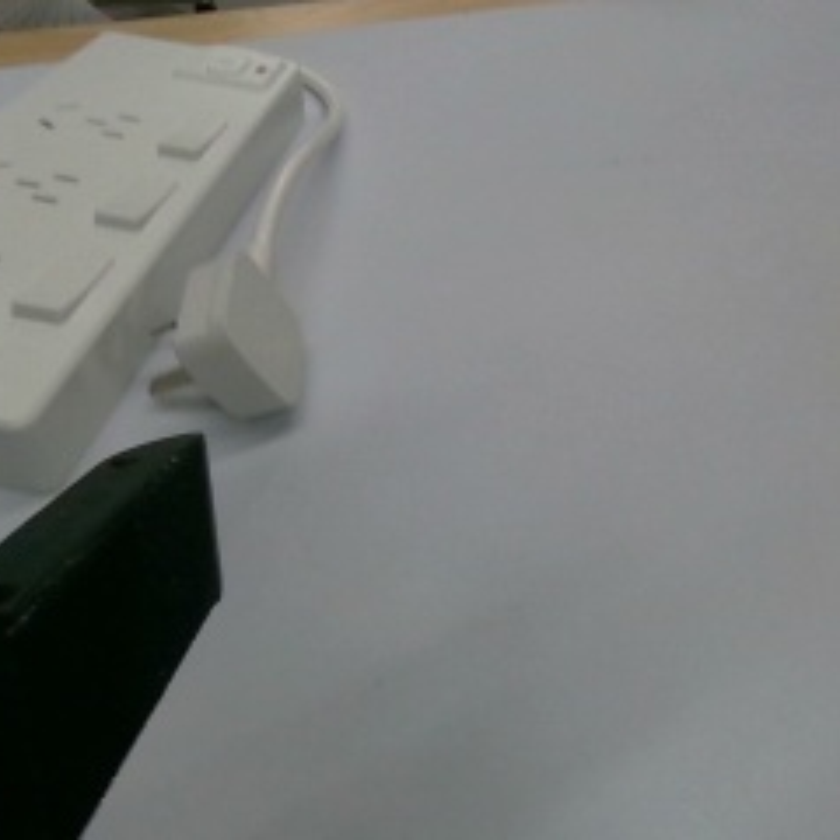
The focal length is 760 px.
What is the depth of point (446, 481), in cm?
20.4
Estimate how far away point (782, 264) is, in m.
0.29
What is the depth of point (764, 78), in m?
0.42
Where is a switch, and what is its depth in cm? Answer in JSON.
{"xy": [50, 299], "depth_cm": 19.5}
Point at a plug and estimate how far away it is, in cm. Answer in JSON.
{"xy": [239, 355], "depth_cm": 18.7}
